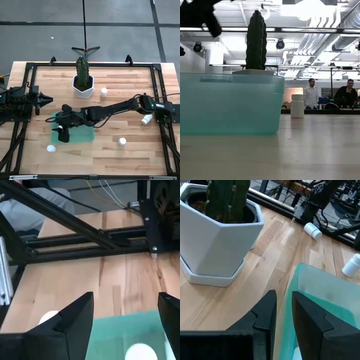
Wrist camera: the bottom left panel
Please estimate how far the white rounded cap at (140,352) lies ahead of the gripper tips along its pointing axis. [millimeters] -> 42
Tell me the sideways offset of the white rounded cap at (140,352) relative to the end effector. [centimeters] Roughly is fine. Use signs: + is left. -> -2
